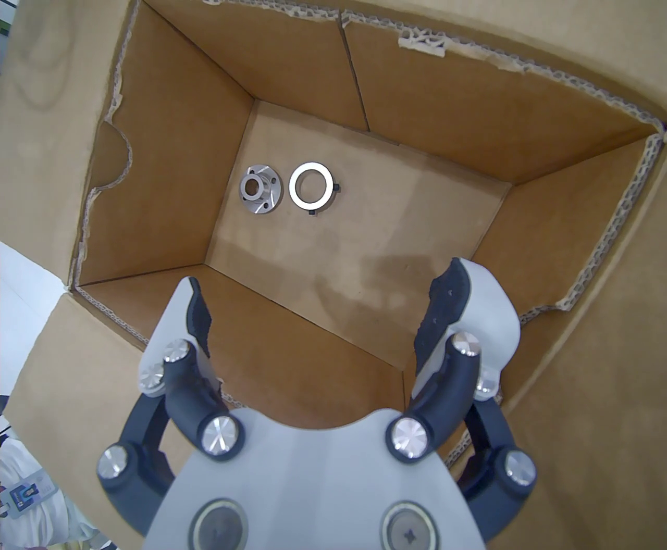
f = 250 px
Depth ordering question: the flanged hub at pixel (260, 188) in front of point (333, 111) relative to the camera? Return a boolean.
false

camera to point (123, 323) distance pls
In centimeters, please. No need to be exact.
19 cm

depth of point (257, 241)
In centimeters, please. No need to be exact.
31 cm

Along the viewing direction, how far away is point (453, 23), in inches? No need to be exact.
4 in

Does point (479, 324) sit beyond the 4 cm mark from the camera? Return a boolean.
true

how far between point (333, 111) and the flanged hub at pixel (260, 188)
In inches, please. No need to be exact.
4 in

